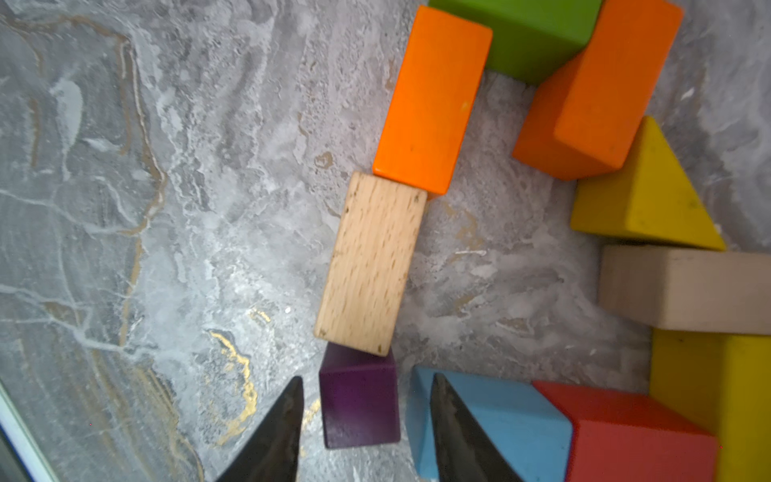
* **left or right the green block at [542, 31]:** Right
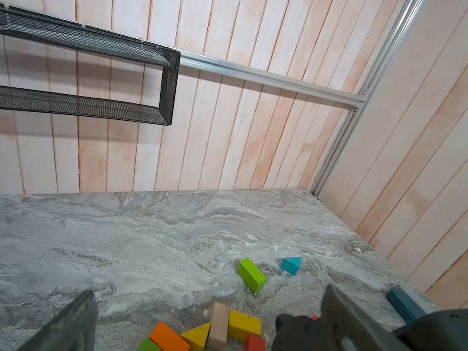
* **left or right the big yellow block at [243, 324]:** Right
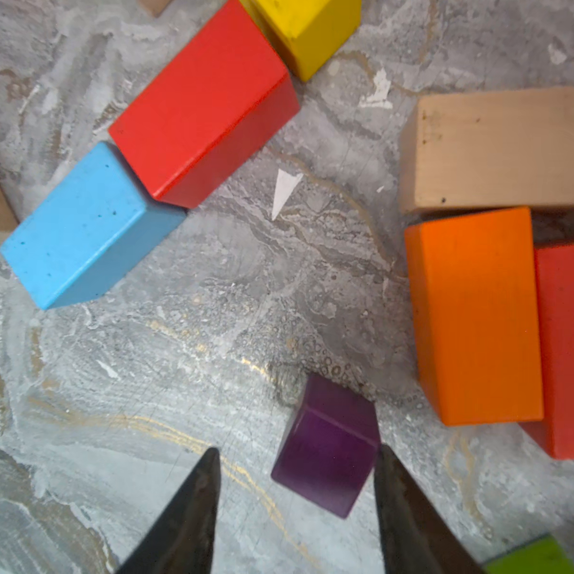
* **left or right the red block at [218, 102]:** Left
